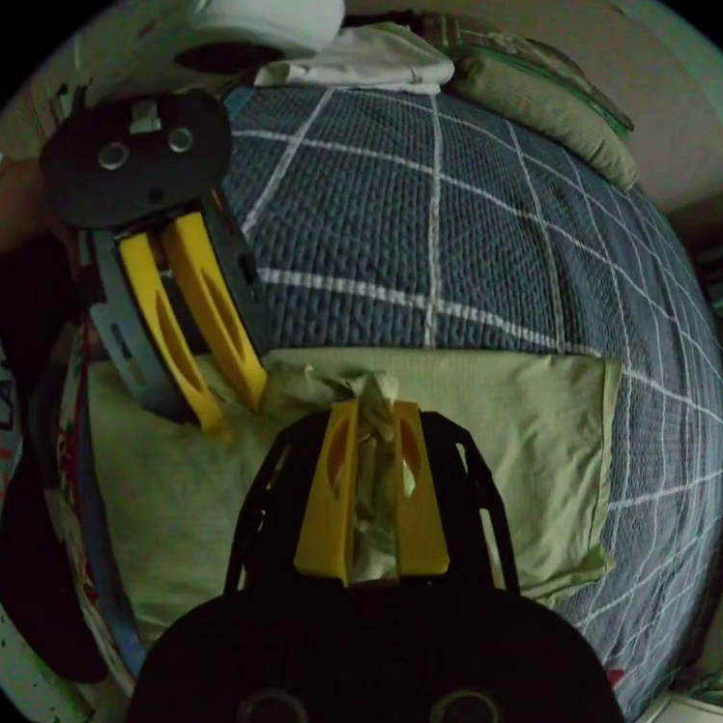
**How far into the scene is point x=577, y=552, counting from the camera (cm)? Roughly is fine.**
Its depth is about 25 cm.

**Q: distance between point x=303, y=297 and point x=593, y=291 (cm)? Roughly is fine.**
Around 47 cm, point to point.

**From the camera's point of view, which is nearer: point x=303, y=297 or point x=512, y=285?**
Point x=303, y=297.

**If I'm looking through this camera, how far away is point x=586, y=208 (cm)? Roughly is fine.**
Somewhere near 45 cm.

**Where along the depth axis is point x=587, y=331, counting from the camera (cm)? Roughly is fine.**
It's 33 cm away.

